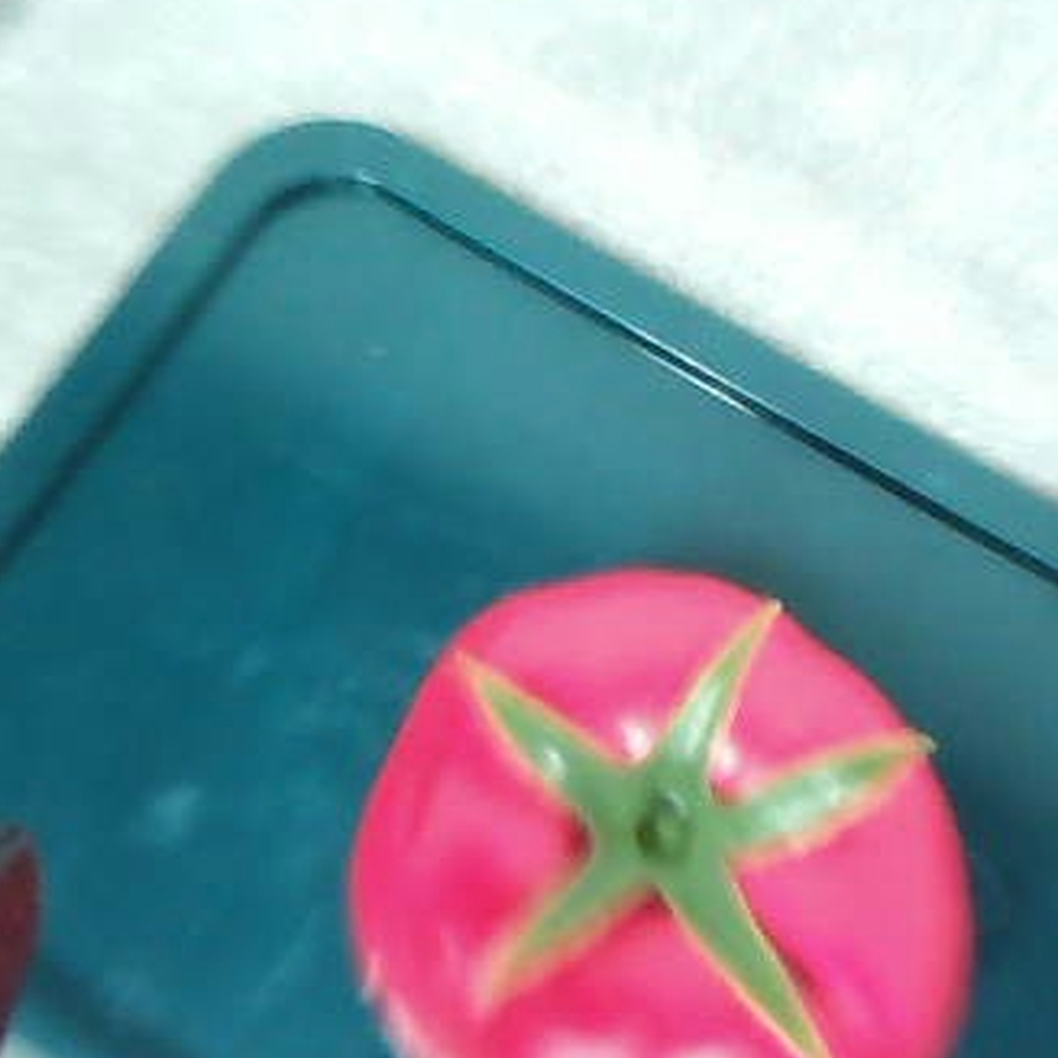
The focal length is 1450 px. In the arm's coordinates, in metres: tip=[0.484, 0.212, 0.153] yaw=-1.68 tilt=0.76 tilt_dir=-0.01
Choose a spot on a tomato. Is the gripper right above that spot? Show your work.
Tomato: pixel (661, 923)
Spot straight below the gripper: (609, 923)
Offset right in the picture: about 0.006 m
Offset up in the picture: about 0.000 m
Picture right, in the arm's axes = (cos(yaw), sin(yaw)) = (cos(-1.68), sin(-1.68)) = (-0.109, -0.994)
Picture up, in the arm's axes = (-sin(yaw), cos(yaw)) = (0.994, -0.109)
Move = offset right * picture right + offset up * picture up = 0.006 * (-0.109, -0.994) + 0.000 * (0.994, -0.109) = (-0.001, -0.006) m
Goal = tip + move = (0.484, 0.212) + (-0.001, -0.006) = (0.483, 0.206) m
Length of the move = sqrt((-0.001)^2 + (-0.006)^2) = 0.006 m
Lined up (within 0.02 m)? 0.006 < 0.02, so yes
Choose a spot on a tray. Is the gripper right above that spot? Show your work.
Tray: pixel (331, 431)
Spot straight below the gripper: (609, 923)
Offset right in the picture: about -0.051 m
Offset up in the picture: about 0.089 m
Picture right, in the arm's axes = (cos(yaw), sin(yaw)) = (cos(-1.68), sin(-1.68)) = (-0.109, -0.994)
Picture up, in the arm's axes = (-sin(yaw), cos(yaw)) = (0.994, -0.109)
Move = offset right * picture right + offset up * picture up = -0.051 * (-0.109, -0.994) + 0.089 * (0.994, -0.109) = (0.094, 0.041) m
Goal = tip + move = (0.484, 0.212) + (0.094, 0.041) = (0.578, 0.253) m
Length of the move = sqrt(0.094^2 + 0.041^2) = 0.103 m
Lined up (within 0.02 m)? 0.103 >= 0.02, so no
